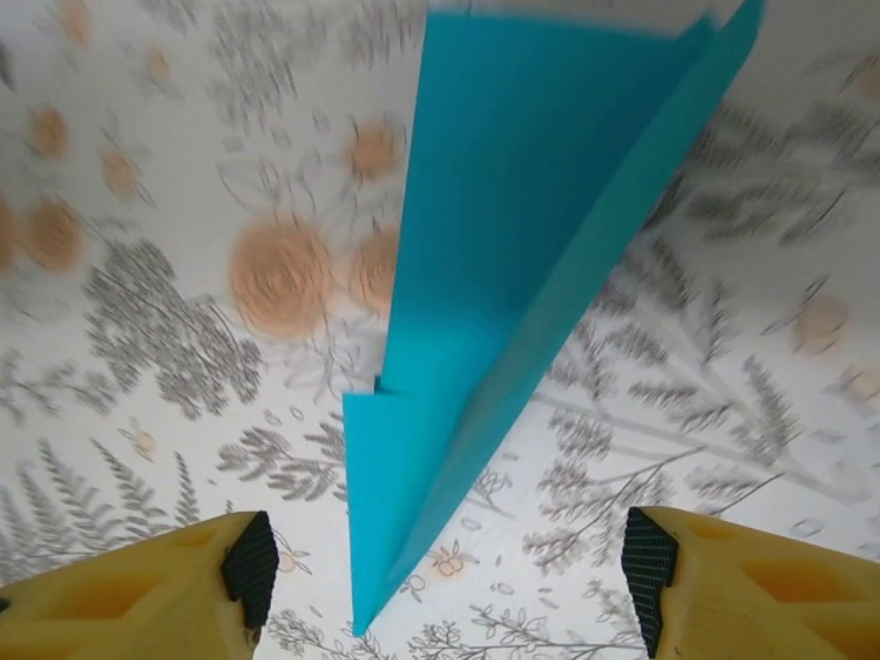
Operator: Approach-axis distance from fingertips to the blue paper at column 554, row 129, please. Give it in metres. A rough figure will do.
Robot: The remaining forward travel before the fingers are even with the blue paper at column 554, row 129 is 0.09 m.
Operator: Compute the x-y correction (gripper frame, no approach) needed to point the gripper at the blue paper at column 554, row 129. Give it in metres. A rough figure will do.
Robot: To line the gripper up with the blue paper at column 554, row 129 in its own frame, it should move 0.03 m to the right and 0.06 m up.
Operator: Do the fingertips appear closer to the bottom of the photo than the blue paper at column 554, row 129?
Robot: Yes.
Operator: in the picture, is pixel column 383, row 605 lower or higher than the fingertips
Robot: Pixel column 383, row 605 is lower in the picture.
